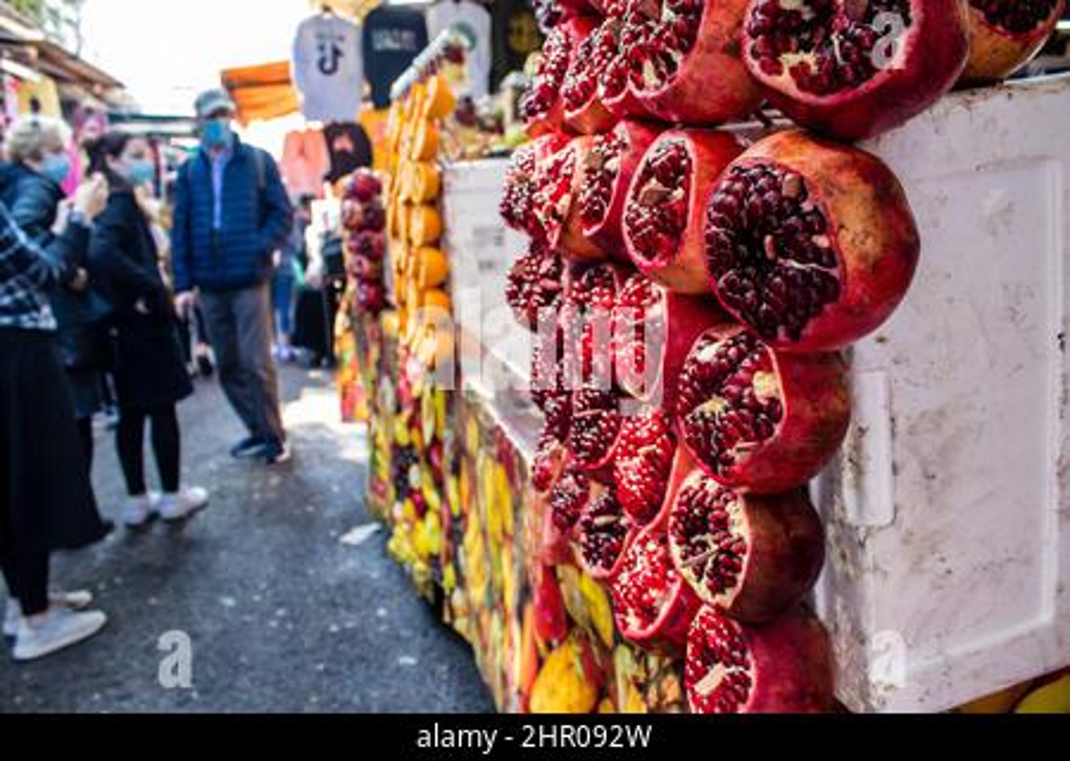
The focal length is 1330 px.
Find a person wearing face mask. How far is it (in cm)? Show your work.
Position in the image: (141, 331)
Opposite edges: (117, 131), (165, 517)
Size in the image = √((165 - 117)² + (517 - 131)²) = 389 px
Actual size ≈ 141.3 cm
Distance = focal length × actual size / size in the image = 1330 × 141.3 / 389 = 483.1 cm
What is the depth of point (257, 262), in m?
5.584
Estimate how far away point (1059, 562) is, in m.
2.066
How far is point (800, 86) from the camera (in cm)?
187.5
